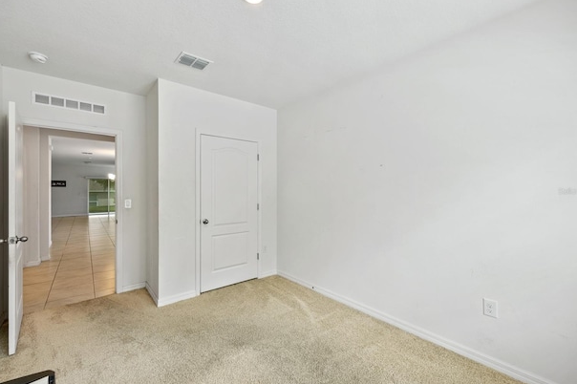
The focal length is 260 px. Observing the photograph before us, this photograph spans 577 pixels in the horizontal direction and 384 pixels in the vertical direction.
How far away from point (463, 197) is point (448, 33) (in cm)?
131

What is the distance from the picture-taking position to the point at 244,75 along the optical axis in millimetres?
2794

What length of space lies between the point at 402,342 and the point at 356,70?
2.61m

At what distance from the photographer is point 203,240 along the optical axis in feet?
10.6

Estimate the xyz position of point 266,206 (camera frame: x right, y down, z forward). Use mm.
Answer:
(-338, 222, 3842)

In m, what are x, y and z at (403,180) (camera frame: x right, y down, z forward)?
(1.09, -0.11, 2.44)

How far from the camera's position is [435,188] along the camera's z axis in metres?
2.22

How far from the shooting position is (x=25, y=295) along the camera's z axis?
3.12 metres

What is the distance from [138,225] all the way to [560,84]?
13.8ft

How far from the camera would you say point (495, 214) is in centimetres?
191

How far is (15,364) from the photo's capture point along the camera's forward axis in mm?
1907

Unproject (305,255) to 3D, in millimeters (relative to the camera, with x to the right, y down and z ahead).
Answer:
(225, 862, 3484)

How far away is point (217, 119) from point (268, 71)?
103cm

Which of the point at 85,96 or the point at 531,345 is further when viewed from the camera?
the point at 85,96

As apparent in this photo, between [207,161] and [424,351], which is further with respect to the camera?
[207,161]

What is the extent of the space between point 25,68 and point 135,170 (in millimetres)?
1389

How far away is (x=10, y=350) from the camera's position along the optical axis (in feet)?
6.51

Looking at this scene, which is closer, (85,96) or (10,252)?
(10,252)

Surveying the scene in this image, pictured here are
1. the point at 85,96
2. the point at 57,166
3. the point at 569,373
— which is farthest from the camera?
the point at 57,166

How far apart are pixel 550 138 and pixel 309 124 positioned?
7.53ft

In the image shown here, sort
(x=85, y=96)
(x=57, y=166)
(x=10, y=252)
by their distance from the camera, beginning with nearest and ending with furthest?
(x=10, y=252) < (x=85, y=96) < (x=57, y=166)

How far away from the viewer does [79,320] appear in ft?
8.34

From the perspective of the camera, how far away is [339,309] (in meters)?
2.84
